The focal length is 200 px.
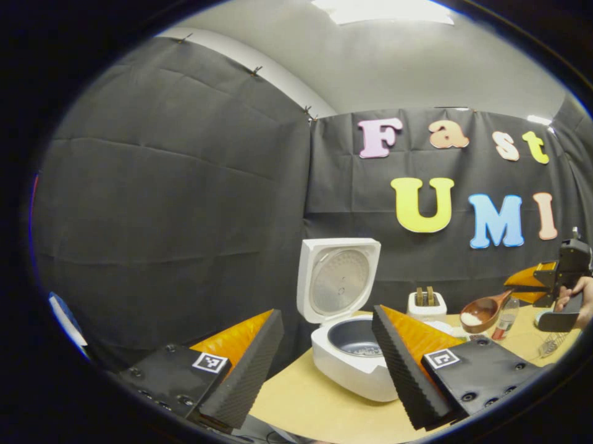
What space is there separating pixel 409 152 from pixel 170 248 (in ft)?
4.20

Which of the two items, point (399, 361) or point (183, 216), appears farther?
point (183, 216)

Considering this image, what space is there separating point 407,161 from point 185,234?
116.2 cm

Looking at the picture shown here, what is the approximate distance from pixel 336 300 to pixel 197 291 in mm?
521

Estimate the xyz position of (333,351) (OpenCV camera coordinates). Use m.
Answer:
(0.074, 0.342, 0.358)

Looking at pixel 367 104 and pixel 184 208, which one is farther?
pixel 367 104

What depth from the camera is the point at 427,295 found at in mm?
557

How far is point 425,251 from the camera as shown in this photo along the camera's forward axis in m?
0.81

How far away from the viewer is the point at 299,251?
3.855ft

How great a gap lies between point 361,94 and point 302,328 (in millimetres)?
3331

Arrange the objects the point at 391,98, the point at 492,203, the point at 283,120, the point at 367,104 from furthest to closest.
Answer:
the point at 367,104 > the point at 391,98 > the point at 283,120 > the point at 492,203

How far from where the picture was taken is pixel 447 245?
2.475 ft

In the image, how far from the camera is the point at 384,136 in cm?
105.0

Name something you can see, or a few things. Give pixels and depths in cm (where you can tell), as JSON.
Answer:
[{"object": "wooden spoon", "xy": [483, 311]}, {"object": "white rice cooker", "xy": [355, 364], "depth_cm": 29.7}]

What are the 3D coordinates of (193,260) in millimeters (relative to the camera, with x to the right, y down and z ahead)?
(-391, 160, 660)

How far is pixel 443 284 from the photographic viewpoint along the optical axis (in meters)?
0.72

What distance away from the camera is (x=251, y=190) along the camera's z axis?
0.92 metres

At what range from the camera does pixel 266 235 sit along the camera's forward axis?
0.99 m
